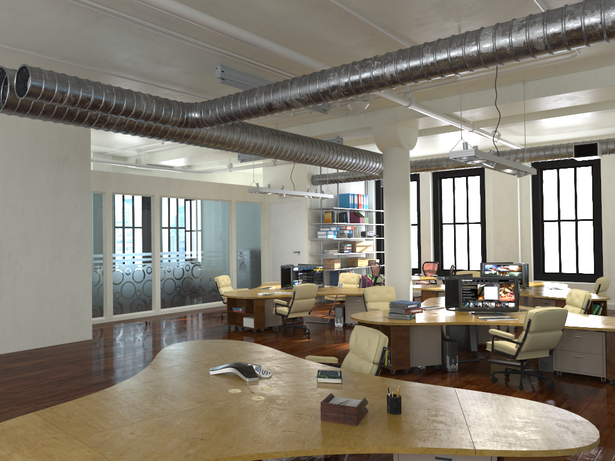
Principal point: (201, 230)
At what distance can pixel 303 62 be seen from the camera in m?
6.45

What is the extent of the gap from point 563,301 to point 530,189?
5.90 meters

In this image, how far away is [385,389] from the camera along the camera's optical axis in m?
4.05

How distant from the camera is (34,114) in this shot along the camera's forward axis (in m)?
6.11

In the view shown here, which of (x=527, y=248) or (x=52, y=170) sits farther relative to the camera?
(x=527, y=248)

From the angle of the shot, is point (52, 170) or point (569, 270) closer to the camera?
point (52, 170)

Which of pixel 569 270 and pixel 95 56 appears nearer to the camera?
pixel 95 56

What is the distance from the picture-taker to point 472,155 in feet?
21.4

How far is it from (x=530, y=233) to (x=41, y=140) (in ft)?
43.3

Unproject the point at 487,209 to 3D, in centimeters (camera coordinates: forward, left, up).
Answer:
(1554, -837, 60)

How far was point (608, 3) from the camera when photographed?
3.94m

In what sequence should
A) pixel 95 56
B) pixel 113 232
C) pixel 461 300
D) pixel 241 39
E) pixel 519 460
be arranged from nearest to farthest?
1. pixel 519 460
2. pixel 241 39
3. pixel 95 56
4. pixel 461 300
5. pixel 113 232

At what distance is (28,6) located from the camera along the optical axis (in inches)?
227

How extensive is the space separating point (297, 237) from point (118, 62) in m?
9.54

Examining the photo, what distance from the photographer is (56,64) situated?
7.67 metres

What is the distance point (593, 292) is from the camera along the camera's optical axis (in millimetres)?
11020

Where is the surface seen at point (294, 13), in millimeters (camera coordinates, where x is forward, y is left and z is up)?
(6020, -1057, 2454)

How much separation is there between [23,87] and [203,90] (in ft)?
13.1

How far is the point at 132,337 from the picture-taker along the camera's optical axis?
1042 cm

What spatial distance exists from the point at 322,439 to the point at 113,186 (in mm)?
10140

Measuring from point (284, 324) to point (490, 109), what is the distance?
5834mm

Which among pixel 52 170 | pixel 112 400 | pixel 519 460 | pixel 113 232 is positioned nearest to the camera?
pixel 519 460

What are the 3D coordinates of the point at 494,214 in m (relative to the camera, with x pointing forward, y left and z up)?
(15.20, -8.37, 0.45)
